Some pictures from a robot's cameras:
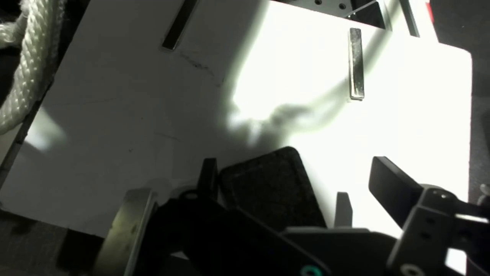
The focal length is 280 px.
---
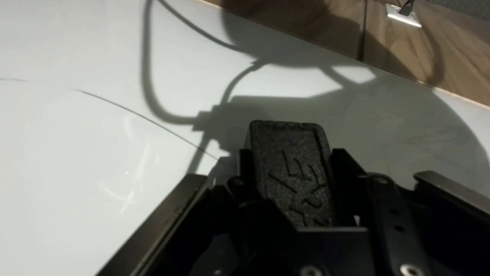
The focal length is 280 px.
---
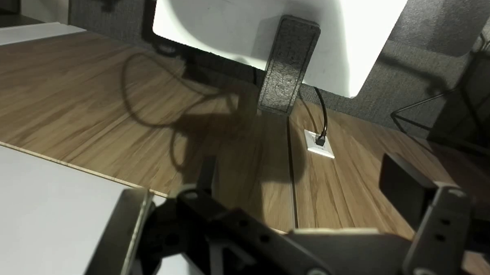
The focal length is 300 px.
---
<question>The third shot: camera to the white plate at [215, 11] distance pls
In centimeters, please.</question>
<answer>Roughly 38.9 cm</answer>
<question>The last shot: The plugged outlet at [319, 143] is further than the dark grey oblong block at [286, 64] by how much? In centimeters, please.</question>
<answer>Roughly 53.3 cm</answer>
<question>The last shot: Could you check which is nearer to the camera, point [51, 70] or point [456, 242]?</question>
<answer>Point [456, 242]</answer>
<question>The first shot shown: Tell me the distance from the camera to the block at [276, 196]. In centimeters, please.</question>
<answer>Roughly 17.6 cm</answer>
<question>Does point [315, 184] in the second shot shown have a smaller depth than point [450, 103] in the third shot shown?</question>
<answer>Yes</answer>
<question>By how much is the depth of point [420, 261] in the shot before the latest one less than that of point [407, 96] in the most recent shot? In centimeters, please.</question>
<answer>124.5 cm</answer>
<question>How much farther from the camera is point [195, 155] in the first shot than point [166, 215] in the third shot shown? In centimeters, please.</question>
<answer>7.5 cm</answer>
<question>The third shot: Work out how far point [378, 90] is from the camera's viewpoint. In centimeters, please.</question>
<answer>Roughly 133.0 cm</answer>
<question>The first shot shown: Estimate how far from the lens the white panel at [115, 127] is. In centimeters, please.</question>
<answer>Roughly 18.9 cm</answer>
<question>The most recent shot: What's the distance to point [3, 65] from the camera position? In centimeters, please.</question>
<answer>Roughly 79.1 cm</answer>
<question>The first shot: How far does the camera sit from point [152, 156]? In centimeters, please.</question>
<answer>Roughly 18.5 cm</answer>
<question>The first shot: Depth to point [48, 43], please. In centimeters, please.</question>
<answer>Roughly 21.3 cm</answer>
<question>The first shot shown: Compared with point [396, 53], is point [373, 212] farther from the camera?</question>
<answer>No</answer>
